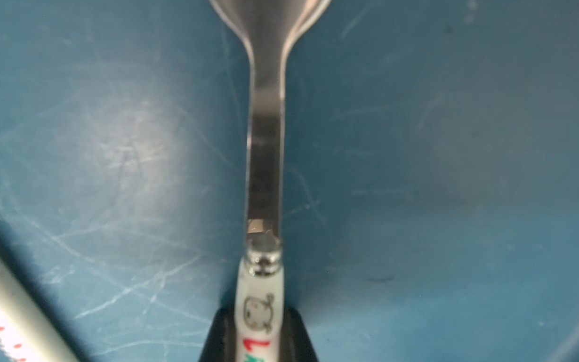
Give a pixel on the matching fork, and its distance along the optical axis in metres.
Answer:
(267, 113), 0.058 metres

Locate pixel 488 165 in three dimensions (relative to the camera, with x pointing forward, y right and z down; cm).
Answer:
(7.1, 4.2, -0.4)

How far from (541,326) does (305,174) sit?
0.095 metres

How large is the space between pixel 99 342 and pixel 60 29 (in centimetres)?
9.8

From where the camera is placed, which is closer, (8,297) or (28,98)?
(28,98)

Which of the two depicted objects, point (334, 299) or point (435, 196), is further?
point (334, 299)

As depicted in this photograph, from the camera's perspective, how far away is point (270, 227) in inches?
2.82

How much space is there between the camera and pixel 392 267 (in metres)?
0.089

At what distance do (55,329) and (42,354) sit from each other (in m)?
0.011

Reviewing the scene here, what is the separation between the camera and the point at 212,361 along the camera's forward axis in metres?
0.075

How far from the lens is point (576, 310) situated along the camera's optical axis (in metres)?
0.106

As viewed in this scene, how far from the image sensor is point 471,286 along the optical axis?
0.315 feet

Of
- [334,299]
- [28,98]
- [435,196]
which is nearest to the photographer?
[28,98]

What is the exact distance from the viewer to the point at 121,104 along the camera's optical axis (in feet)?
0.187

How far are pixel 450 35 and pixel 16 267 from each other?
0.378 feet

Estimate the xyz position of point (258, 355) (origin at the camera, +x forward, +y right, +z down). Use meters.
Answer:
(0.088, -0.009, 0.042)

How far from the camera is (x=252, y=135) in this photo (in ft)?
0.200

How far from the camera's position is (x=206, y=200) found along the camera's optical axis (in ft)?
0.236
